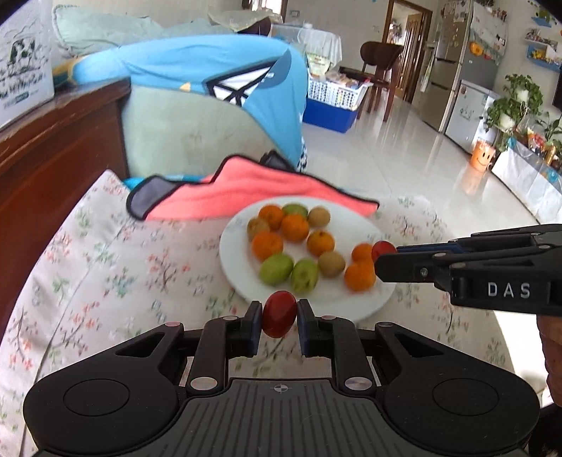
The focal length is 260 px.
Give the depth of the floral-print cushion located at (122, 267) relative to the camera. Give it in cm. Answer in JSON.
=> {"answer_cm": 26.0}
Give the depth of the red fruit located at (280, 313) relative to the camera. Give it in cm. Answer in JSON.
=> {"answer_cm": 12.6}
Give the depth of the white plate located at (243, 278) relative to the camera. Give it in cm. Answer in JSON.
=> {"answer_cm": 25.5}
Give the depth of point (201, 78) relative to the camera. Give it in cm. Answer in JSON.
=> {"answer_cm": 34.4}
Give the depth of point (67, 199) relative to the camera. Give it in cm. Answer in JSON.
=> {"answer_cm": 26.1}
Give the depth of point (330, 341) relative to the camera. Give it in cm. Answer in JSON.
=> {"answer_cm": 9.2}
How far off is point (211, 294) from whoever took this picture, in cm? Answer in JSON.
=> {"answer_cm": 24.8}
